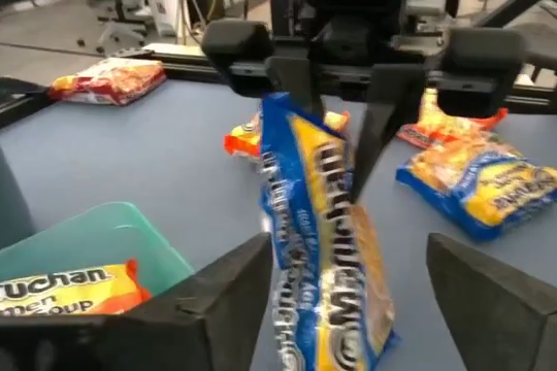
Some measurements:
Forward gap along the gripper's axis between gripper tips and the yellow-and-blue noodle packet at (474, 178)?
About 19.1 centimetres
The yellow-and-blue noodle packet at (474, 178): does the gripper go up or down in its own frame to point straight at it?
Down
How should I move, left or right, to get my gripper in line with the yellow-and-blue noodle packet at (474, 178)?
Right
